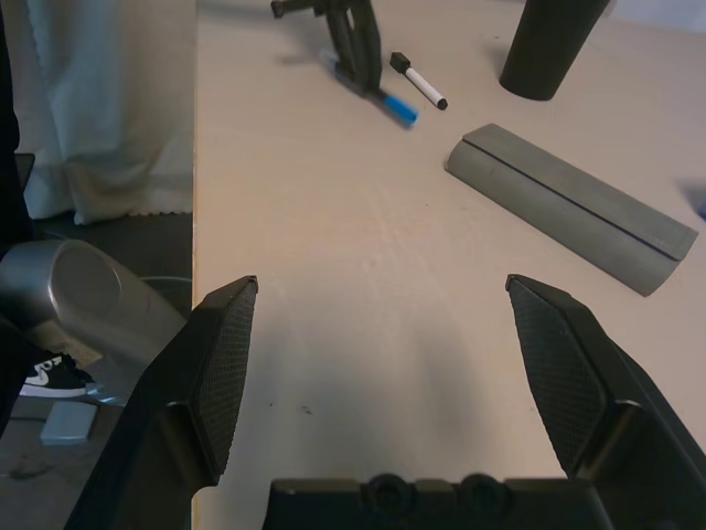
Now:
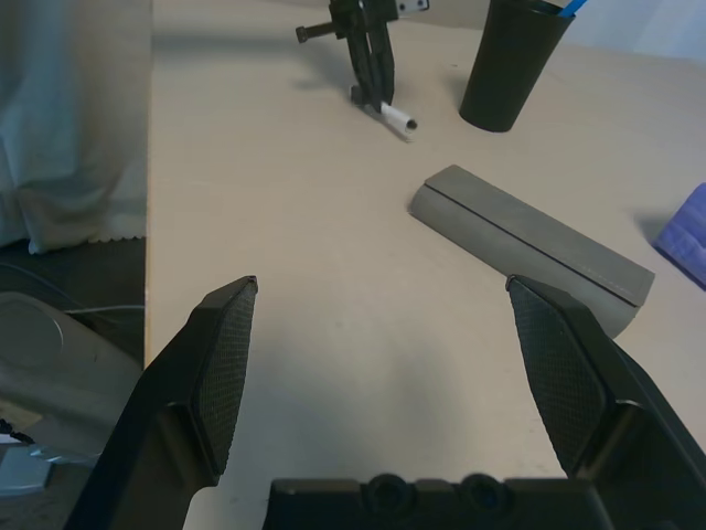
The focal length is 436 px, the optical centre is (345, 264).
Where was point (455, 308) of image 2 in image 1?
[489, 257]
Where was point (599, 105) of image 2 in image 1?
[647, 78]
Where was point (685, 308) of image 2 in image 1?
out of view
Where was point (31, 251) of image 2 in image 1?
[76, 222]
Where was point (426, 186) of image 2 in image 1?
[463, 141]
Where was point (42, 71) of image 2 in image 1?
[91, 47]
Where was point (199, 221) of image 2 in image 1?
[243, 167]
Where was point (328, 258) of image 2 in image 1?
[365, 206]
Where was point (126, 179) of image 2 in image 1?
[166, 155]
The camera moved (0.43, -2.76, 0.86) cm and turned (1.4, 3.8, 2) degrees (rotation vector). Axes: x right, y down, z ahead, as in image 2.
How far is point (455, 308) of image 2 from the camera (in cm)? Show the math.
Match in image 1: (489, 257)
Lens distortion: small
With the camera's turn undone = (489, 257) rotated by (-1.4, -3.8, -2) degrees = (457, 263)
Shift in y = 263 − 308 = -45 px
Pixels from centre = 263 − 264 = -1 px
Depth = (focal length × move down − pixels from centre × move ahead) ÷ shift = (436 × (-2.76) − (-1) × 0.86) ÷ (-45) = (-1203.36 − (-0.86)) ÷ (-45) = -1202.5 ÷ (-45) = 26.7 cm
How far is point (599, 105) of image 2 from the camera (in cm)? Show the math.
Match in image 1: (647, 78)
Lens distortion: small
With the camera's turn undone = (647, 78) rotated by (-1.4, -3.8, -2) degrees = (597, 88)
Shift in y = 88 − 105 = -17 px
Pixels from centre = 88 − 264 = -176 px
Depth = (focal length × move down − pixels from centre × move ahead) ÷ shift = (436 × (-2.76) − (-176) × 0.86) ÷ (-17) = (-1203.36 − (-151.36)) ÷ (-17) = -1052 ÷ (-17) = 61.9 cm
